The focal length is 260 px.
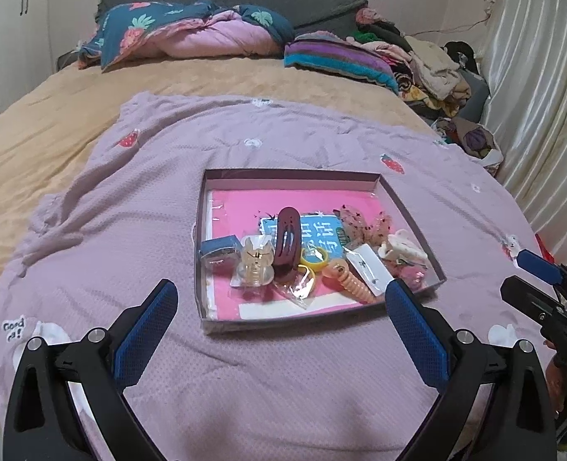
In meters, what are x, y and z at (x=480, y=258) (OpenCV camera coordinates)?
(0.368, 0.060, 0.372)

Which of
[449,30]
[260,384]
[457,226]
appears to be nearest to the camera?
[260,384]

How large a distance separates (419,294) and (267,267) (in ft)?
0.63

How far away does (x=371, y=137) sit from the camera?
0.60 meters

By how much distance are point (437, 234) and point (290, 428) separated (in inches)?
15.05

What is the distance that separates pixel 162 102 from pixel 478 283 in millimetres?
766

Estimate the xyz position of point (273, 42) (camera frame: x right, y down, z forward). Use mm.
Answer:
(-48, -928, 1015)

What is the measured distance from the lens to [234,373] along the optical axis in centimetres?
21.7

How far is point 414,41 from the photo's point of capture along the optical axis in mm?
1408

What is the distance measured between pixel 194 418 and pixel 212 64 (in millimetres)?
1178

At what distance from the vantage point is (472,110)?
1393 millimetres

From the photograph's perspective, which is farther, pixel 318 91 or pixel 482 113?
pixel 482 113

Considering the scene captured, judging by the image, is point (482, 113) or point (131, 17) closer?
point (131, 17)

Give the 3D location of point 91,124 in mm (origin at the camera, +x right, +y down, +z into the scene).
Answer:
(-486, -257, 470)

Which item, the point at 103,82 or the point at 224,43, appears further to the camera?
the point at 224,43

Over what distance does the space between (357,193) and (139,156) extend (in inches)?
15.52

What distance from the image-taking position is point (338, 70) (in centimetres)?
101.9

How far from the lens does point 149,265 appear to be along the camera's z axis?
0.886ft

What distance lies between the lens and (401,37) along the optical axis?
1361mm

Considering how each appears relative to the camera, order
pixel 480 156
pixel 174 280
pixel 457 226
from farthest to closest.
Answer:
pixel 480 156 > pixel 457 226 > pixel 174 280

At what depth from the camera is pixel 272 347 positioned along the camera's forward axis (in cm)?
24.1

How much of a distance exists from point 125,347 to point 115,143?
457mm

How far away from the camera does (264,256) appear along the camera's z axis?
0.829 ft
